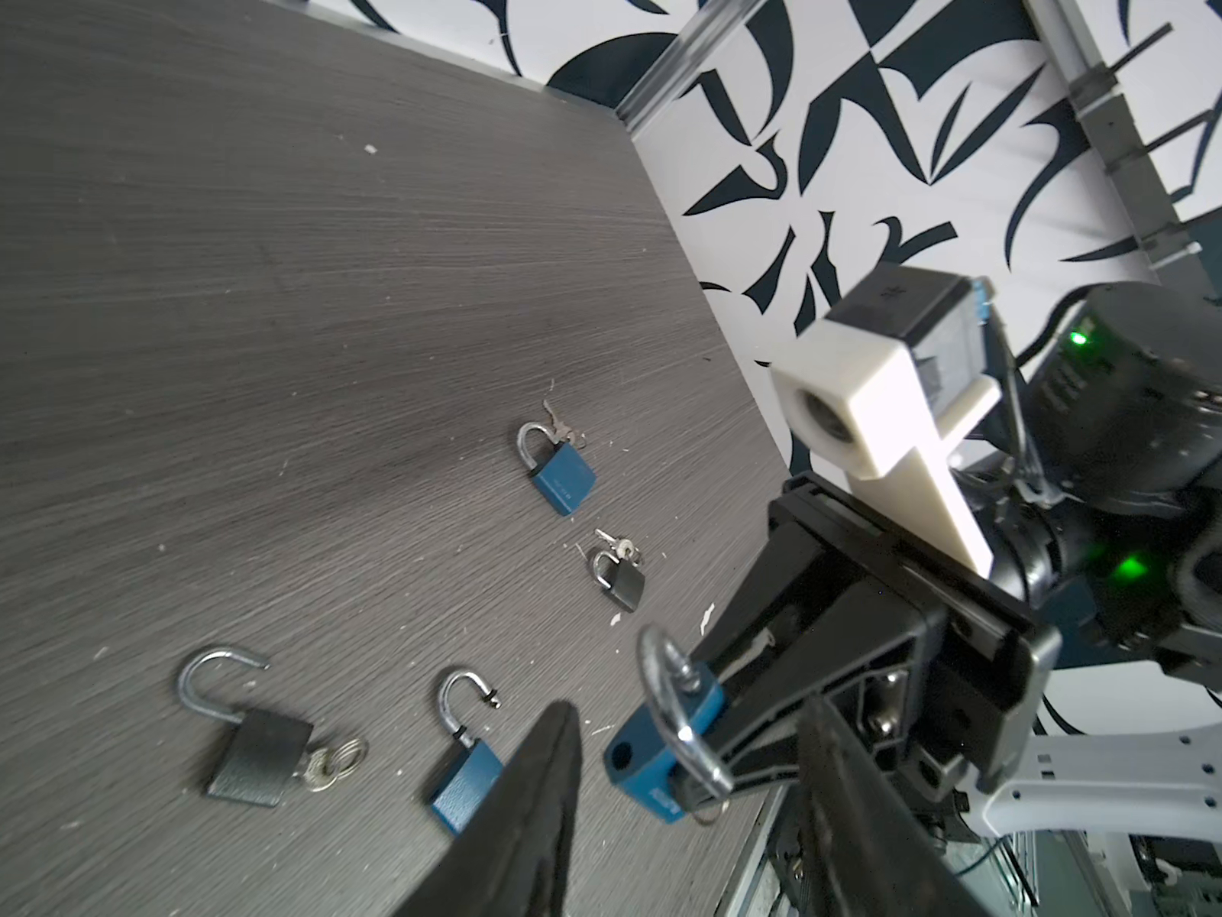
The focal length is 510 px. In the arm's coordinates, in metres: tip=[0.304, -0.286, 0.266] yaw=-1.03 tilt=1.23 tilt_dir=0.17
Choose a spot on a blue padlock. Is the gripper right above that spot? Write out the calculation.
Blue padlock: pixel (651, 766)
Spot straight below the gripper: (292, 790)
Offset right in the picture: about 0.035 m
Offset up in the picture: about -0.001 m
Picture right, in the arm's axes = (cos(yaw), sin(yaw)) = (cos(-1.03), sin(-1.03)) = (0.515, -0.857)
Picture up, in the arm's axes = (-sin(yaw), cos(yaw)) = (0.857, 0.515)
Move = offset right * picture right + offset up * picture up = 0.035 * (0.515, -0.857) + (-0.001) * (0.857, 0.515) = (0.017, -0.031) m
New position = tip + move = (0.304, -0.286) + (0.017, -0.031) = (0.321, -0.317) m
Distance to move = sqrt(0.017^2 + (-0.031)^2) = 0.035 m
Lined up (within 0.02 m)? 0.035 >= 0.02, so no
